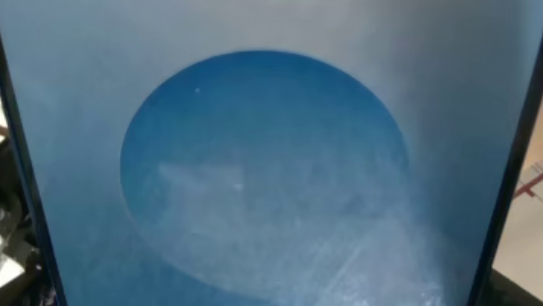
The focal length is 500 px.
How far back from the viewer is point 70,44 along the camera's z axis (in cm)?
6.6

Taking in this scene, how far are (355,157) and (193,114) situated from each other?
0.024 m

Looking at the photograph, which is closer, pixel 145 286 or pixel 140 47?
pixel 140 47

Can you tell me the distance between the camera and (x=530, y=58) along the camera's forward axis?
0.066 metres

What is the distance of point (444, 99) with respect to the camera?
69 mm

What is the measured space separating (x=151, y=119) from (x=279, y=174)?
21 millimetres

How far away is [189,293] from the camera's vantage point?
8.7 cm

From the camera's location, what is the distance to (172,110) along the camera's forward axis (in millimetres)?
70

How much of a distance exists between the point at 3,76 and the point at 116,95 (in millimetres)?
16

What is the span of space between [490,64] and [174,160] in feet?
0.153

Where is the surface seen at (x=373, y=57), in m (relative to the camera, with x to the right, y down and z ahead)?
(0.014, -0.013, 0.066)

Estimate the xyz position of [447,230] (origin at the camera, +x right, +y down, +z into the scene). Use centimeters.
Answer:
(2.8, 1.2, 8.0)

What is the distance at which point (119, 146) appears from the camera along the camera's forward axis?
0.073 meters

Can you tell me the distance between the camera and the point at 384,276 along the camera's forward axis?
0.084 metres

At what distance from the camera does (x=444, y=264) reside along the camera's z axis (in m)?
0.083

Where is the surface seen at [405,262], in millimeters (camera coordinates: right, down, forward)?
(22, 18, 83)

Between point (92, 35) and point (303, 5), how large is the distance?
0.028 m

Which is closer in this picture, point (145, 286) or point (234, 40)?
point (234, 40)

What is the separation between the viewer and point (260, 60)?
2.61 inches
